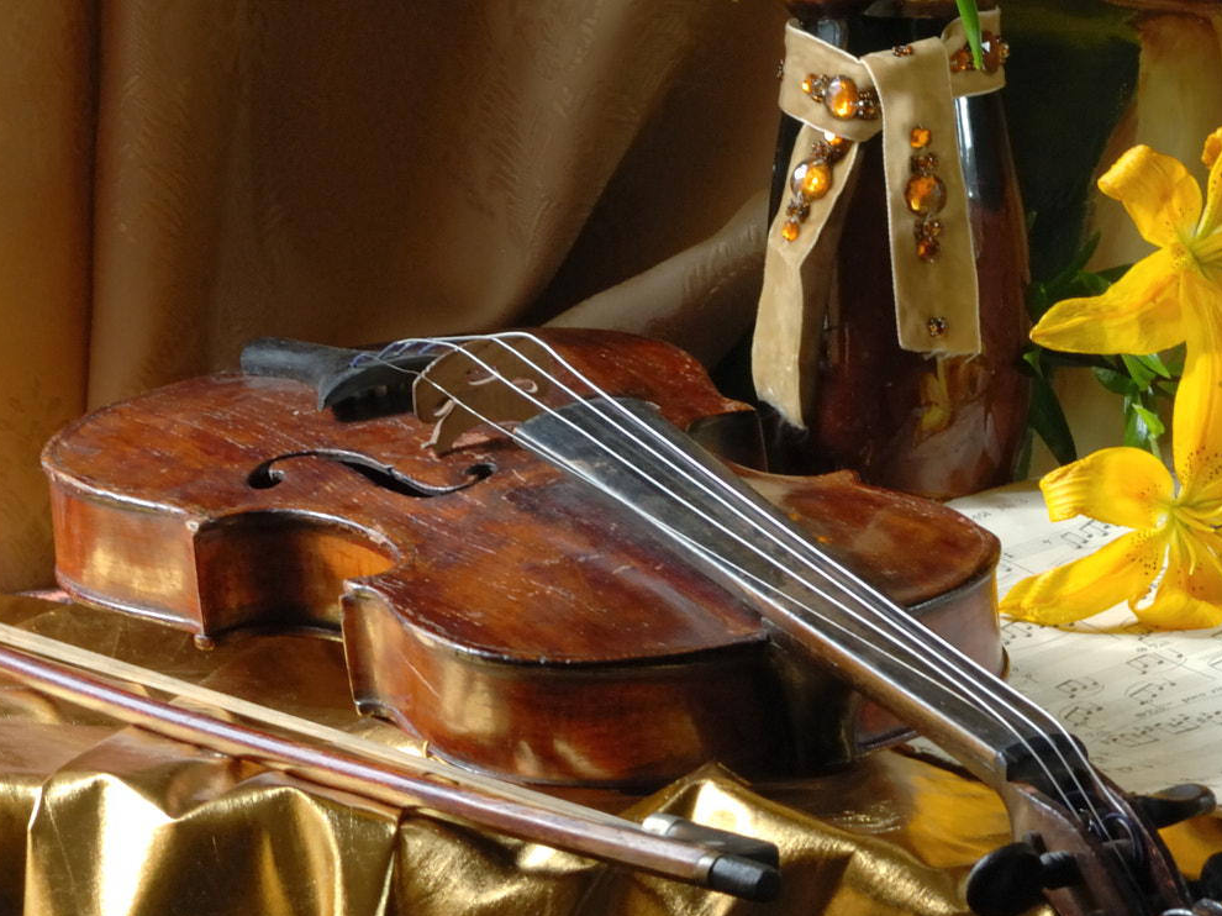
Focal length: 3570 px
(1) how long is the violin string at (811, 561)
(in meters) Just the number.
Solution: 0.313
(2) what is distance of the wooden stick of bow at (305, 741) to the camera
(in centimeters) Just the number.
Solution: 133.0
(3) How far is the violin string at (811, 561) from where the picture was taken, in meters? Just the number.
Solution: 1.341
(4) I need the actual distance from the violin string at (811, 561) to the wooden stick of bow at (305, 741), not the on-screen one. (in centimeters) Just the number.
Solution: 19.9
